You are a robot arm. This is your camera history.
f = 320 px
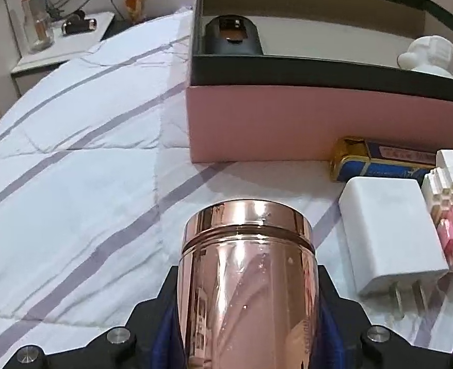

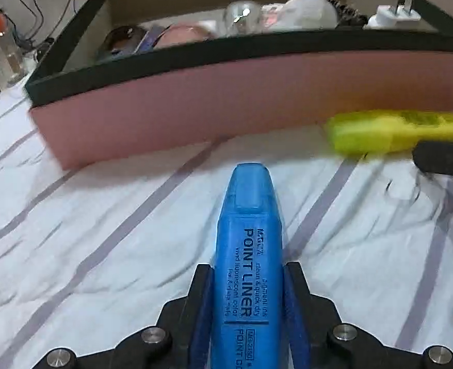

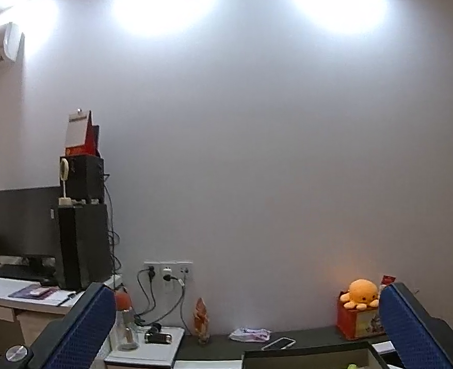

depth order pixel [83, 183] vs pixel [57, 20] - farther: pixel [57, 20]
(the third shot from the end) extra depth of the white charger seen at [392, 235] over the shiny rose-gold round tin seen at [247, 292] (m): 0.04
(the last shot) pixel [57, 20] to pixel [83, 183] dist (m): 1.21
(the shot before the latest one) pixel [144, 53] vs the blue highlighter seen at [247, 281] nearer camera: blue highlighter seen at [247, 281]
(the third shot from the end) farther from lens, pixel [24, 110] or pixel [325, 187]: pixel [24, 110]
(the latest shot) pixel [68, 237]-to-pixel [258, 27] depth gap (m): 0.40
